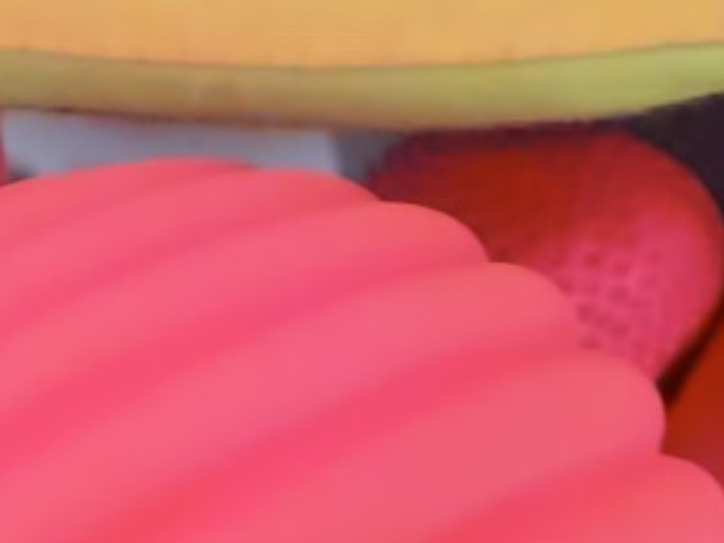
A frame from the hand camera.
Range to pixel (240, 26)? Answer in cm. About 8.5 centimetres
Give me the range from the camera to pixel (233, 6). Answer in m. About 0.085 metres
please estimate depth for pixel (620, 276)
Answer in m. About 0.142 metres
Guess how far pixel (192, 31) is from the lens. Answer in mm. About 85 millimetres
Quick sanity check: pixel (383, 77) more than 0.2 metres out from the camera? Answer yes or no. No
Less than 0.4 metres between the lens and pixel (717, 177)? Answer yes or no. Yes
